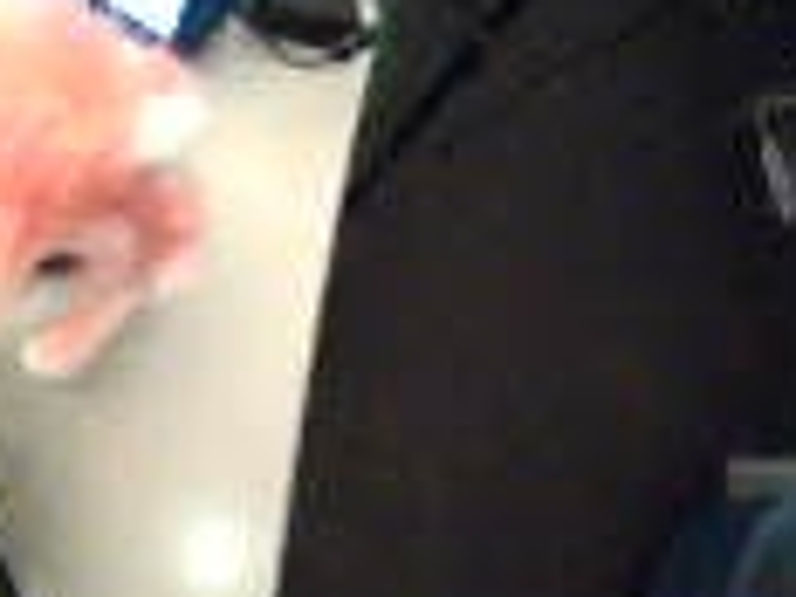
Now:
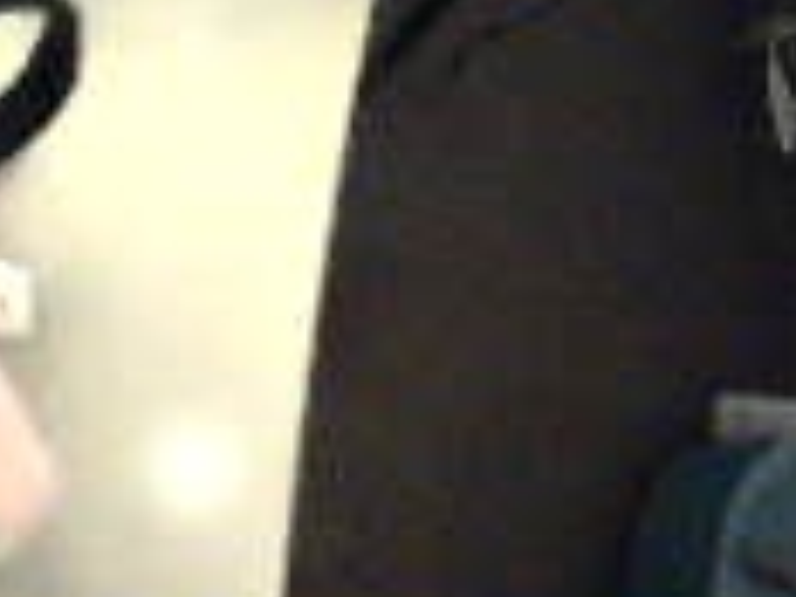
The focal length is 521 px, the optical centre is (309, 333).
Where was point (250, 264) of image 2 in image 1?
[257, 296]
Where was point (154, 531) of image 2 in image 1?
[193, 451]
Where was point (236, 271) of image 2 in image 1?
[249, 300]
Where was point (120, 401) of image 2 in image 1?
[180, 368]
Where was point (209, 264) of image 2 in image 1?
[234, 295]
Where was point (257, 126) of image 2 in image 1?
[262, 220]
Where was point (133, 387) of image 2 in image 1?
[188, 361]
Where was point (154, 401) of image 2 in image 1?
[199, 370]
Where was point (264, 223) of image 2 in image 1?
[266, 274]
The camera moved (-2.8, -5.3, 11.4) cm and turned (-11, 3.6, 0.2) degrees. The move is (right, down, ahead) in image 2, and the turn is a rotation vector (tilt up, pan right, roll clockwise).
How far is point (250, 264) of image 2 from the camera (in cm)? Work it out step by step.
In image 1: (257, 296)
Lens distortion: small
Corrected for the turn = (257, 296) rotated by (11, -3.6, -0.2) degrees = (221, 192)
Disparity in y = 192 − 264 = -72 px
Pixels from centre = 192 − 333 = -141 px
Depth = (focal length × move down − pixels from centre × move ahead) ÷ disparity = (521 × (-5.3) − (-141) × 11.4) ÷ (-72) = (-2761.3 − (-1607.4)) ÷ (-72) = -1153.9 ÷ (-72) = 16.0 cm
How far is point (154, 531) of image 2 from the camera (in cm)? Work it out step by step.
In image 1: (193, 451)
Lens distortion: too large to triangulate
Estimated depth ≈ 15.7 cm
